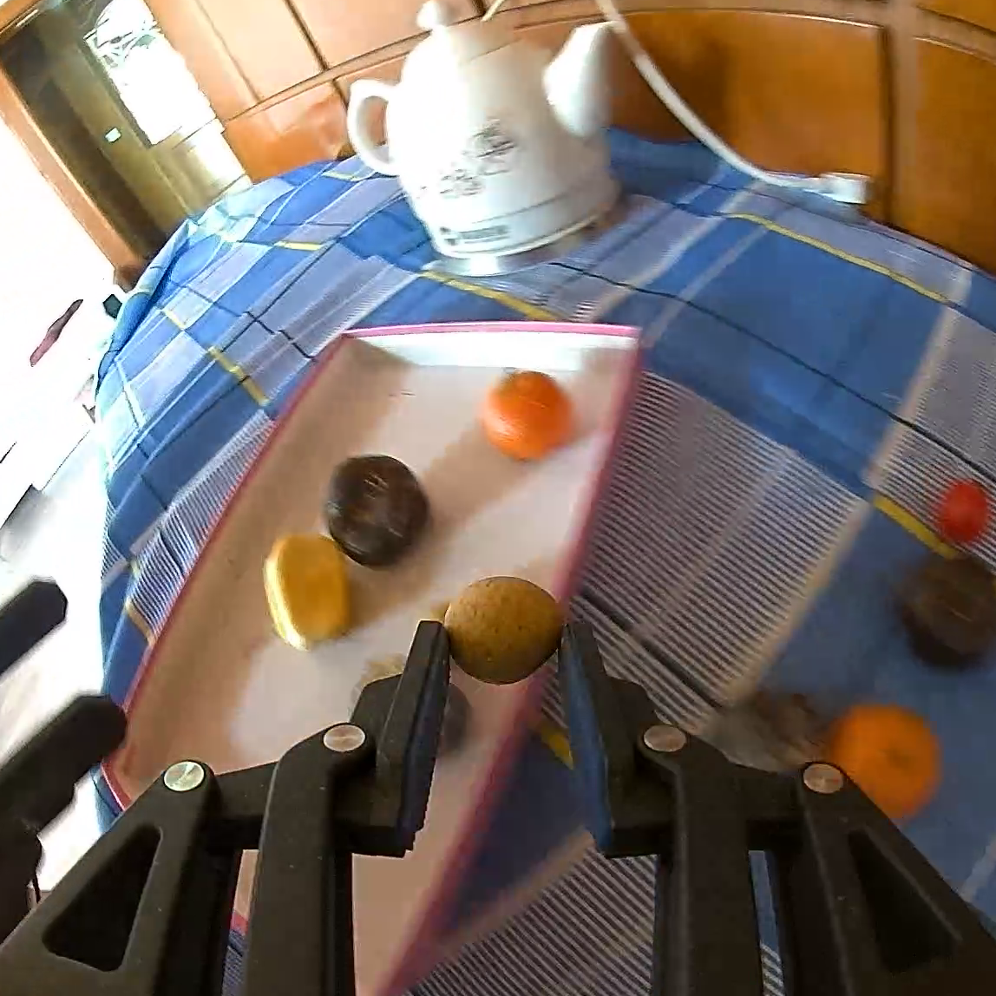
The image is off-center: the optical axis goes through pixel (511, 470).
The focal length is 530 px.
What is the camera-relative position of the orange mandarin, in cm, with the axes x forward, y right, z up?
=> (21.9, 1.0, 3.3)
